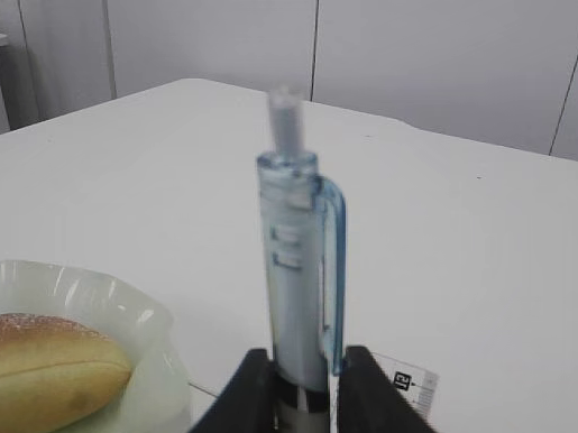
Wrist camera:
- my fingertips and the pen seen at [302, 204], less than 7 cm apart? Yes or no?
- yes
